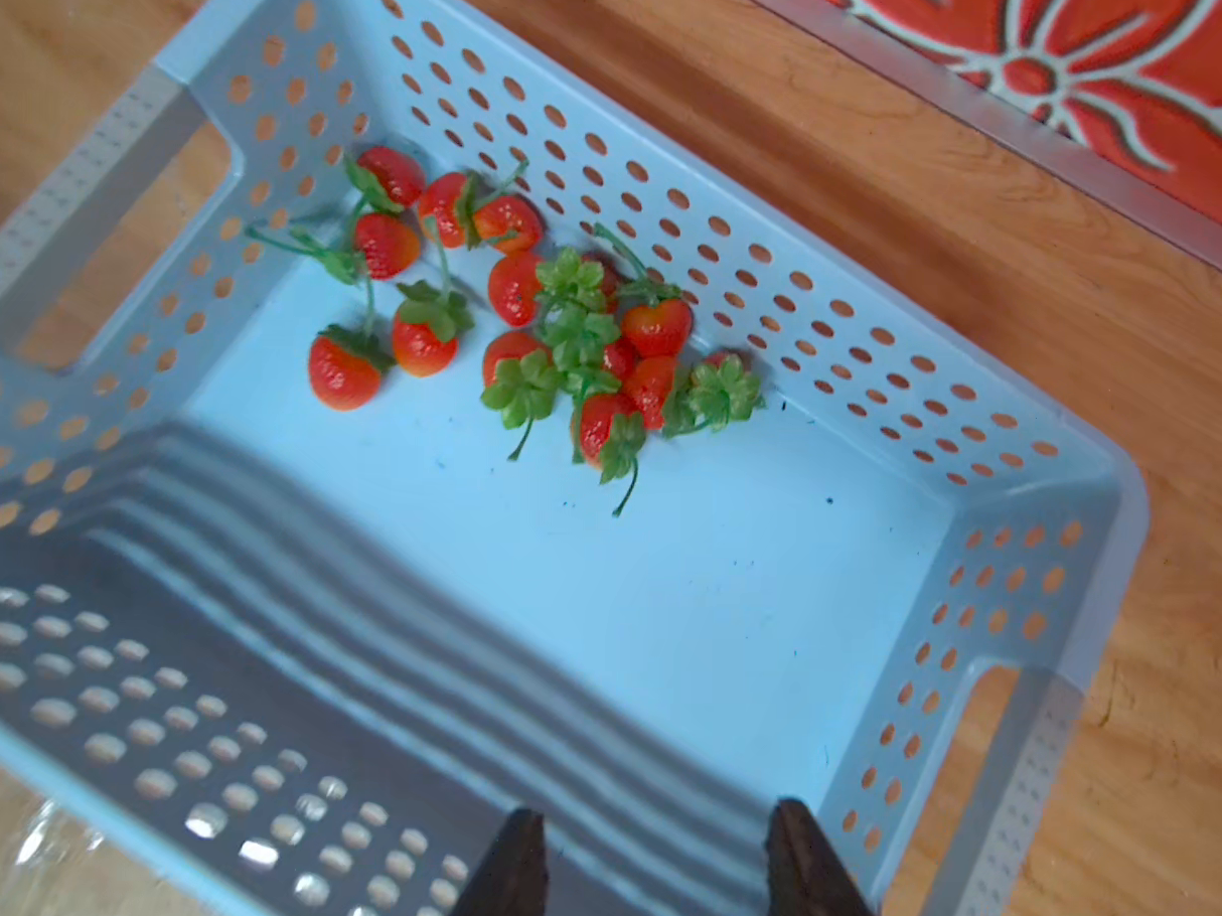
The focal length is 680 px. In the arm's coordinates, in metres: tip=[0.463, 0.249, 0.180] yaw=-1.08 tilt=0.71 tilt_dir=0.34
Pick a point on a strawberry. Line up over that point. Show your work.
Strawberry: pixel (348, 366)
Where the gripper would land: (611, 712)
Gap right in the image: about -0.099 m
Gap up in the image: about 0.113 m
Image right, in the arm's axes = (cos(yaw), sin(yaw)) = (cos(-1.08), sin(-1.08)) = (0.471, -0.882)
Image up, in the arm's axes = (-sin(yaw), cos(yaw)) = (0.882, 0.471)
Move = gap right * image right + gap up * image up = -0.099 * (0.471, -0.882) + 0.113 * (0.882, 0.471) = (0.053, 0.141) m
Target = tip + move = (0.463, 0.249) + (0.053, 0.141) = (0.516, 0.390) m
Distance to move = sqrt(0.053^2 + 0.141^2) = 0.151 m
Already lined up (within 0.02 m)? 0.151 >= 0.02, so no
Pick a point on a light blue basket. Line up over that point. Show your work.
Light blue basket: pixel (294, 631)
Where the gripper would land: (611, 712)
Gap right in the image: about -0.112 m
Gap up in the image: about 0.026 m
Image right, in the arm's axes = (cos(yaw), sin(yaw)) = (cos(-1.08), sin(-1.08)) = (0.471, -0.882)
Image up, in the arm's axes = (-sin(yaw), cos(yaw)) = (0.882, 0.471)
Move = gap right * image right + gap up * image up = -0.112 * (0.471, -0.882) + 0.026 * (0.882, 0.471) = (-0.030, 0.111) m
Target = tip + move = (0.463, 0.249) + (-0.030, 0.111) = (0.433, 0.360) m
Distance to move = sqrt((-0.030)^2 + 0.111^2) = 0.115 m
Already lined up (within 0.02 m)? 0.115 >= 0.02, so no
